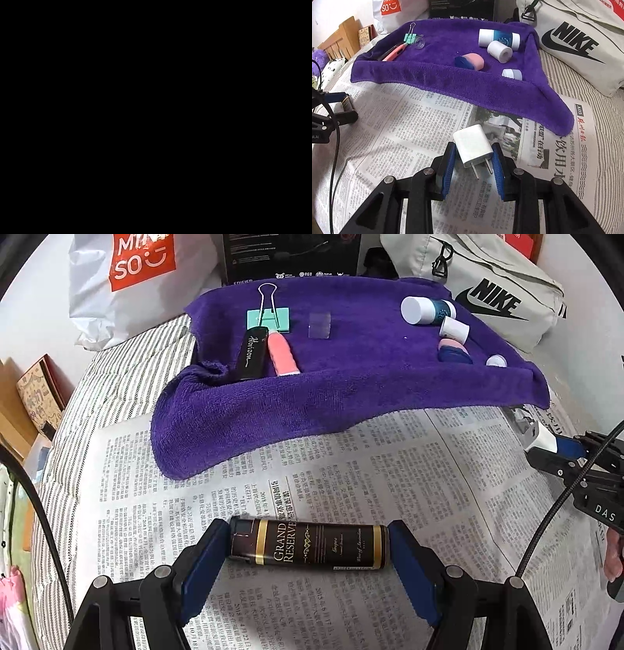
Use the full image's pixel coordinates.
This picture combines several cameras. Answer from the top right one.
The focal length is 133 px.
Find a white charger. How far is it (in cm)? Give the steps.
Pixel: (472, 146)
Edge pixels: (460, 158), (490, 145)
Span in the image = √((490 - 460)² + (158 - 145)²) = 33 px
Real span ≈ 2.6 cm
Distance = focal length · real span / span in the image = 133 · 2.6 / 33 = 10.5 cm
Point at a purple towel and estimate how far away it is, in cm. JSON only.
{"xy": [449, 80], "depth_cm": 14.9}
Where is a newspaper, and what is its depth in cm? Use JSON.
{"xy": [406, 127], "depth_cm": 14.0}
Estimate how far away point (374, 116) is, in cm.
14.8
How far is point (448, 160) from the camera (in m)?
0.090
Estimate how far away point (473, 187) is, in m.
0.105
